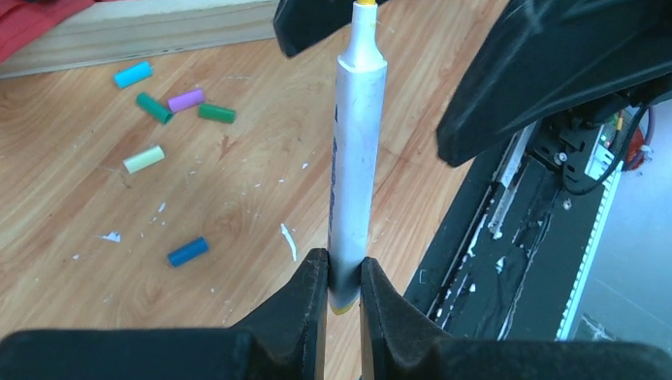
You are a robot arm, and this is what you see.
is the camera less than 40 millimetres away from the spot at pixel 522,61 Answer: no
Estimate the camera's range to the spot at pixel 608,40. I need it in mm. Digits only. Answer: 99
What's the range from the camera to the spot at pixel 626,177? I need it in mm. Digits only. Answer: 475
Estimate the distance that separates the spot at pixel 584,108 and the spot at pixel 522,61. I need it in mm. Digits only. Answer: 450
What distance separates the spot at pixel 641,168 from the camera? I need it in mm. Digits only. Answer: 486
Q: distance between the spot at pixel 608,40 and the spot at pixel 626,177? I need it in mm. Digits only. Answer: 466
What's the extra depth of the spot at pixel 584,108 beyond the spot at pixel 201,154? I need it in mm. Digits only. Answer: 96
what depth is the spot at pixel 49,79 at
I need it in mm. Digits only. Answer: 350
